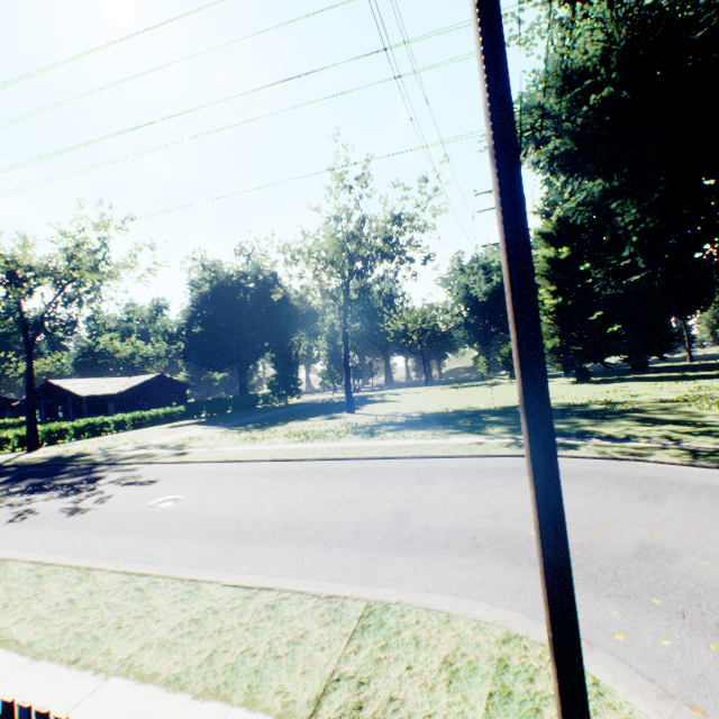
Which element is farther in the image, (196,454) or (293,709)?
(196,454)

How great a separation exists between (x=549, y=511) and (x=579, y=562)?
14.6 feet

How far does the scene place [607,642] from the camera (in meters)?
4.16

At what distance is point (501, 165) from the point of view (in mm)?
2750

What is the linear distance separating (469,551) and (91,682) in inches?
223

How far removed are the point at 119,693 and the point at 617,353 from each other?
49194 millimetres

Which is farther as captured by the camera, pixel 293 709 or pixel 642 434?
pixel 642 434

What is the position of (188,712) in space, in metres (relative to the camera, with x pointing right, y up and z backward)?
(-1.77, -3.65, -3.71)

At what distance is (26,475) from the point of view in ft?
61.4

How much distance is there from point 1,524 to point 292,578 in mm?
10912

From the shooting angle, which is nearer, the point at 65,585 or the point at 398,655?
the point at 398,655

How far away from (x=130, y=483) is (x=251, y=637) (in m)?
12.6

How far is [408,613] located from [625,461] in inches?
378

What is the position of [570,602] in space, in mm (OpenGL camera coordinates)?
(1505, -1738, -2568)

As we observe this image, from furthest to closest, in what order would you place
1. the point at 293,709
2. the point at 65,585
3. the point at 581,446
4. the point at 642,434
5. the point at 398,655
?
the point at 642,434, the point at 581,446, the point at 65,585, the point at 398,655, the point at 293,709

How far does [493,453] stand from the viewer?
13109 mm

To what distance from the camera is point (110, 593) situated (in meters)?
6.16

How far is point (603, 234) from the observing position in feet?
148

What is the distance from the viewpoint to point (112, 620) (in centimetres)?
539

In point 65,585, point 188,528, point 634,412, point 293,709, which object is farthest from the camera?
point 634,412

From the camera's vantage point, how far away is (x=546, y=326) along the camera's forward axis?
151 feet

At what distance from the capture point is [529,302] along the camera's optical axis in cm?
267

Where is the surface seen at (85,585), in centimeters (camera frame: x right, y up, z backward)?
(-496, -410, -651)
